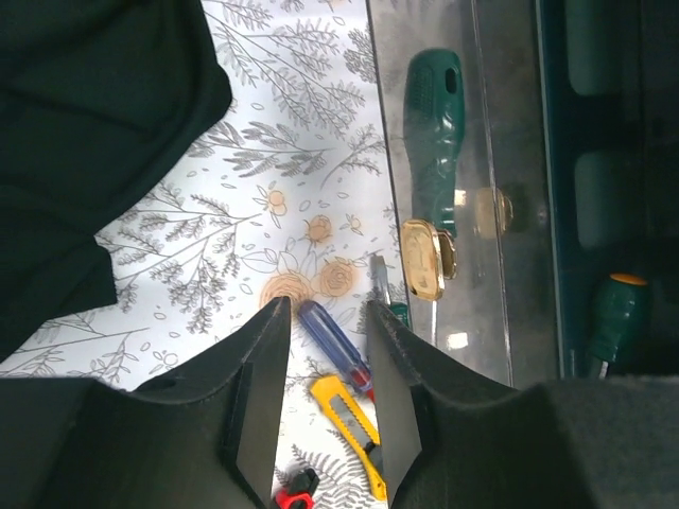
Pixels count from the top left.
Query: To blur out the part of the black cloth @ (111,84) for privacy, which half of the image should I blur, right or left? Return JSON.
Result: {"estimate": "left"}
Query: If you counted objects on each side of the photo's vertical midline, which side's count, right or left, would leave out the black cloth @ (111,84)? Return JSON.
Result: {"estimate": "right"}
